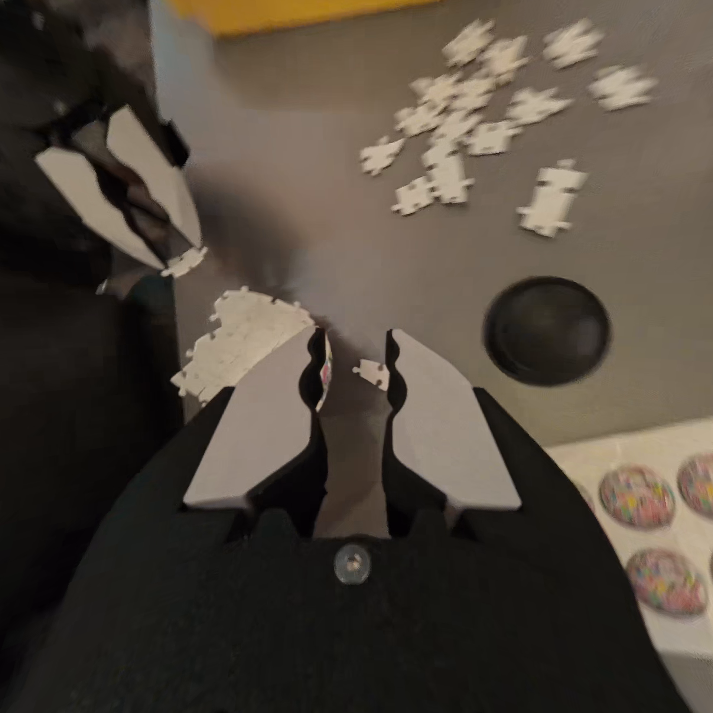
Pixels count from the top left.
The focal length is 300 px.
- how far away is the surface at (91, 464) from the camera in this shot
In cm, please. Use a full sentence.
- The surface at (91, 464) appears at a camera distance of 28.4 cm.
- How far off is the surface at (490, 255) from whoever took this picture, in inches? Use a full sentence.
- The surface at (490, 255) is at a depth of 10.3 in.
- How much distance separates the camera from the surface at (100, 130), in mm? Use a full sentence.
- The surface at (100, 130) lies at roughly 215 mm from the camera.
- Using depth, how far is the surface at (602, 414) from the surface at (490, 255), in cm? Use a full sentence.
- Between the surface at (602, 414) and the surface at (490, 255), the distance is 15.5 cm.
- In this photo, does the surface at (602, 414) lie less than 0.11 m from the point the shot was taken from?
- no
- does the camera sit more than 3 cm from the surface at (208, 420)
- yes
